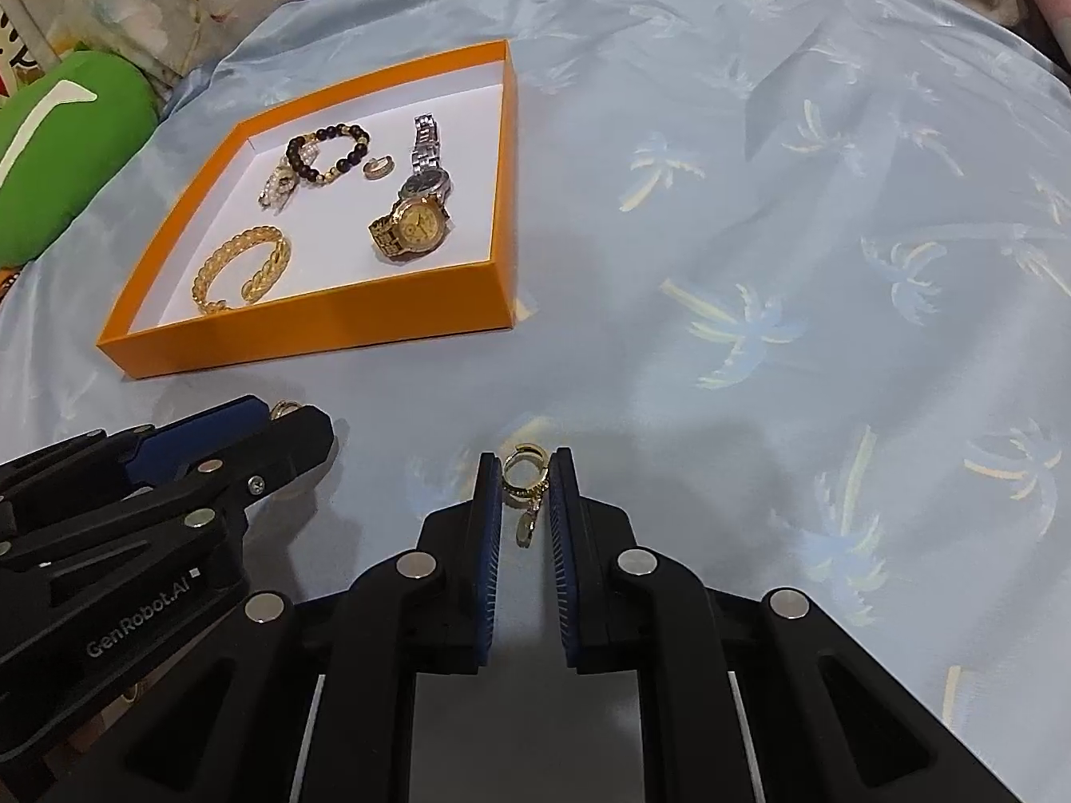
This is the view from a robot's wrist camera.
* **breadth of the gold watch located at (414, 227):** 32 mm
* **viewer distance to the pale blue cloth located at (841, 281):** 152 mm
